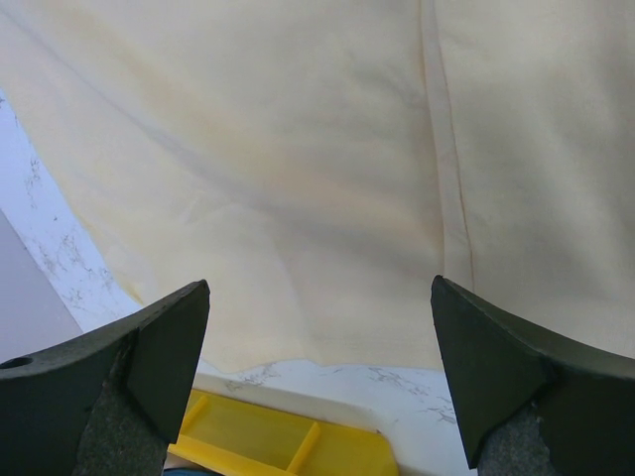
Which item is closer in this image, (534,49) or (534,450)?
(534,450)

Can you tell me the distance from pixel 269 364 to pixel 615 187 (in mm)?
240

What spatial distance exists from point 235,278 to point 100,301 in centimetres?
21.4

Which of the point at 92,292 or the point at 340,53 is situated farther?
the point at 92,292

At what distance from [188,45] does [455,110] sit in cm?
12.9

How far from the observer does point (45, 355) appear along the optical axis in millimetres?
79

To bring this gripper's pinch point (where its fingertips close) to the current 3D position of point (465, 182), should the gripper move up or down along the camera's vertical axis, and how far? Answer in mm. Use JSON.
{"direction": "up", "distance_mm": 41}

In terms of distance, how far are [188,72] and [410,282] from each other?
151 mm

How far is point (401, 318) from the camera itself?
0.205 metres

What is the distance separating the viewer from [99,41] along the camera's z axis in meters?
0.210

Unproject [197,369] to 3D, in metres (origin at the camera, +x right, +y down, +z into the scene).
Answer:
(-0.114, 0.119, 0.354)

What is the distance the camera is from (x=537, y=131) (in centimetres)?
13.2

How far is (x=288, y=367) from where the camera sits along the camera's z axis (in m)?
0.280

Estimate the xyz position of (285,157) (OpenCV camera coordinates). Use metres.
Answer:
(-0.018, -0.040, 0.189)

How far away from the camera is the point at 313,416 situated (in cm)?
29.7

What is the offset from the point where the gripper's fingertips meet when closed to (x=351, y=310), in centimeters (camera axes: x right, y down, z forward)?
(1.8, 2.2, 7.1)

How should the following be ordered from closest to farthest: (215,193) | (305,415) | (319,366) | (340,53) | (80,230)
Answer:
(340,53), (215,193), (319,366), (305,415), (80,230)

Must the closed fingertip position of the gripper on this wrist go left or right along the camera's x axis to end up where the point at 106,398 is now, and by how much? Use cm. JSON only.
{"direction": "left", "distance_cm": 4.3}

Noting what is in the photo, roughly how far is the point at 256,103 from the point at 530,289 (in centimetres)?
14.7

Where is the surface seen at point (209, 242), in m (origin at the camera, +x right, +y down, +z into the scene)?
(-0.073, 0.002, 0.252)

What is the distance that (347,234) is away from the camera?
19.5 cm

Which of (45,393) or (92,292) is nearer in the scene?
(45,393)

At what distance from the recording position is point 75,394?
0.069m

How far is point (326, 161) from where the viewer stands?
0.179 m

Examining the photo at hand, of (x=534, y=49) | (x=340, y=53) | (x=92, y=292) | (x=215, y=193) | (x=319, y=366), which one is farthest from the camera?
(x=92, y=292)

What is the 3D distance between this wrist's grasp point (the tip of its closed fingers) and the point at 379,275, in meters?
0.057

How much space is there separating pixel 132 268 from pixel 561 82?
1.033 ft
